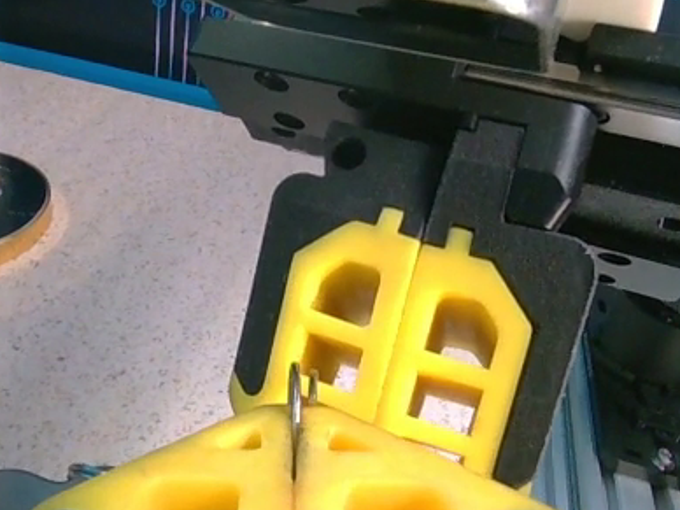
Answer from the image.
Query: which is nearer, the spot at pixel (565,260) or the spot at pixel (151,72)
Result: The spot at pixel (565,260).
Query: Depth reading at the spot at pixel (142,295)? Report lengths in cm.
Result: Looks like 49.5 centimetres.
Query: What's the distance from my viewpoint to the spot at pixel (253,421)? Report lengths in cm.
Result: It's roughly 8.6 centimetres from the lens.
